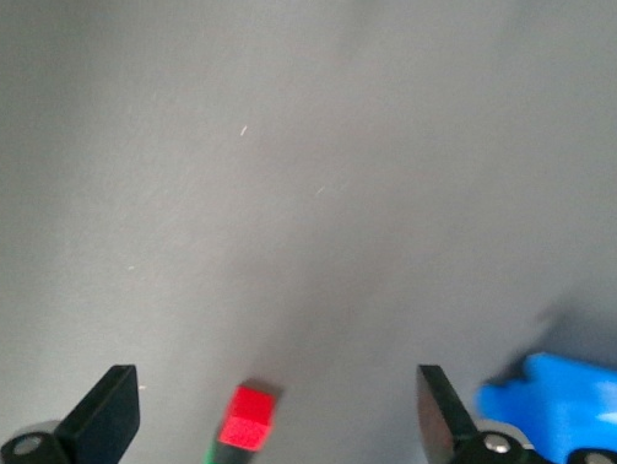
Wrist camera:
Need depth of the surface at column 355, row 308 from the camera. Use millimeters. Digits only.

384

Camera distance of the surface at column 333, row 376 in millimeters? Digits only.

411

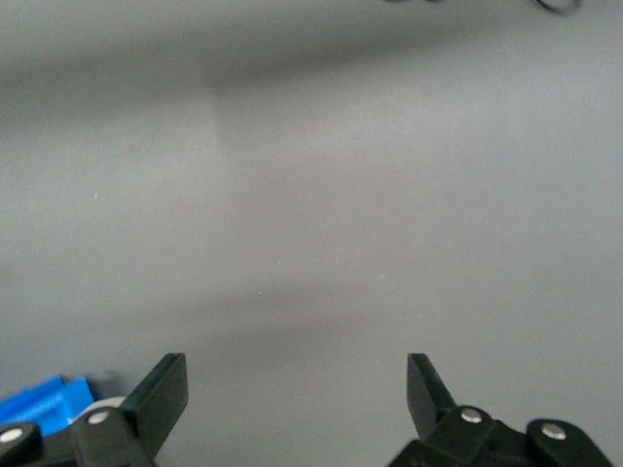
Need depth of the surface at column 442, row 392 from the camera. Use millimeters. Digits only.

119

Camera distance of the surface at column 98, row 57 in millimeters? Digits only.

542

